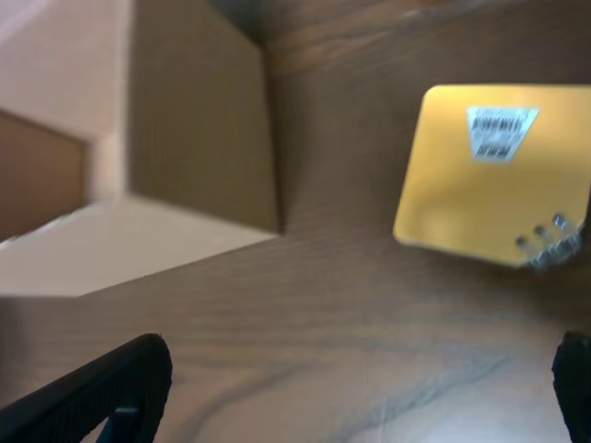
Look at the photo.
1. How far does the camera sit from the barcode label located at (501, 124)?
177 millimetres
2. Estimate the barcode label located at (501, 124)'s real width, not how big it looks in the image.
23 millimetres
